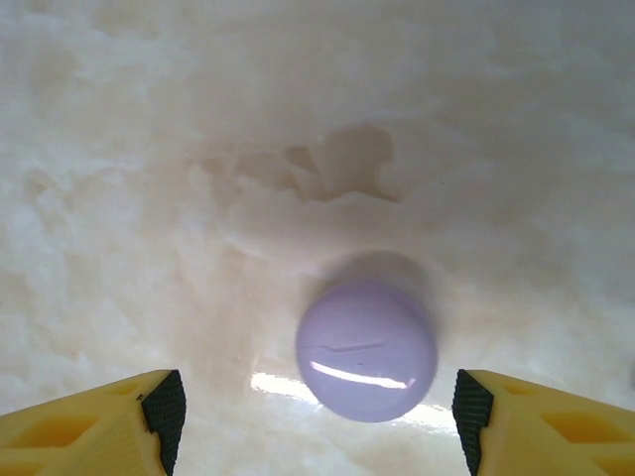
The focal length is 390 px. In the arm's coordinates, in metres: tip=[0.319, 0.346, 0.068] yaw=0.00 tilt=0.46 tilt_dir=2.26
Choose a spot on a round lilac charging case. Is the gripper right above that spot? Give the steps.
Round lilac charging case: at (364, 344)
Where the gripper would land: (355, 333)
Offset right in the image ≈ 0.003 m
Offset up in the image ≈ -0.003 m
Image right, in the arm's axes = (cos(yaw), sin(yaw)) = (cos(0.00), sin(0.00)) = (1.000, 0.000)
Image up, in the arm's axes = (-sin(yaw), cos(yaw)) = (0.000, 1.000)
Move = offset right · image right + offset up · image up = 0.003 · (1.000, 0.000) + (-0.003) · (0.000, 1.000) = (0.003, -0.003) m
Target = tip + move = (0.319, 0.346) + (0.003, -0.003) = (0.322, 0.343) m
Length of the move = √(0.003² + (-0.003)²) = 0.004 m
Lined up (within 0.02 m)? 0.004 < 0.02, so yes
